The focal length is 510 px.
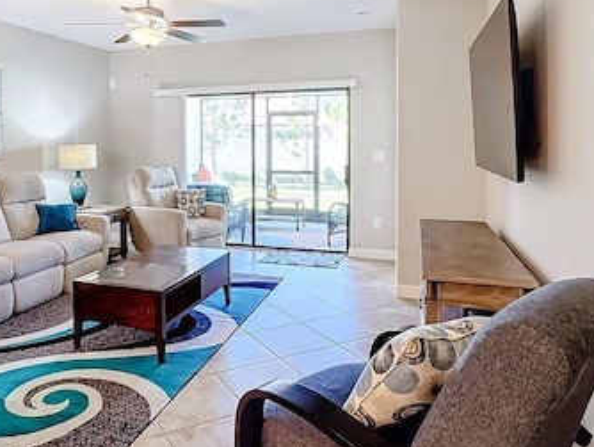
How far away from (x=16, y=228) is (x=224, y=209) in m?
2.16

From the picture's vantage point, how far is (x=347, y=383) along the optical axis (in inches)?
74.6

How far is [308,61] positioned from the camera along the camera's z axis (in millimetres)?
5719

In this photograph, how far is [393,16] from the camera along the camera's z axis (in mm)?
4923

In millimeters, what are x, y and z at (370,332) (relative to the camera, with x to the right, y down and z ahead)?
(468, 700, 3685)

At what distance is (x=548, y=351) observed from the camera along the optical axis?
3.52ft

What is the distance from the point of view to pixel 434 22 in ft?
13.4

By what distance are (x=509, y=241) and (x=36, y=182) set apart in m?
4.04

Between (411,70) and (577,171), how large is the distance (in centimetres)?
241

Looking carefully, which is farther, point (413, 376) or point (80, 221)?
point (80, 221)

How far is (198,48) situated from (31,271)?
3.48 m

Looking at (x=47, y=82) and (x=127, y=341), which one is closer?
(x=127, y=341)

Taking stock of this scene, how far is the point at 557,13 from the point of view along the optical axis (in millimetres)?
2133

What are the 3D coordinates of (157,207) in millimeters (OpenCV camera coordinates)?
(-1545, -187, 5458)

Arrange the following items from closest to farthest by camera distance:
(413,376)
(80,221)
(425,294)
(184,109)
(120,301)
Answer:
1. (413,376)
2. (425,294)
3. (120,301)
4. (80,221)
5. (184,109)

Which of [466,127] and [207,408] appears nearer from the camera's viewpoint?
[207,408]

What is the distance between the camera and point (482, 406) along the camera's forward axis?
1157 millimetres

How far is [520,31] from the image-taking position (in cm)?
279

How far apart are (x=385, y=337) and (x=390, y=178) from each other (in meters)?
3.80

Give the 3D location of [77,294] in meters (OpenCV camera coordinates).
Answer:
(-1.37, 0.43, 3.10)

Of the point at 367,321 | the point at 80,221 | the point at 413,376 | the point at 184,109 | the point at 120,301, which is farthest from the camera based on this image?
the point at 184,109

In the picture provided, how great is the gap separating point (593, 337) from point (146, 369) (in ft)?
7.70

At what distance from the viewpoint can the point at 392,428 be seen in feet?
5.02
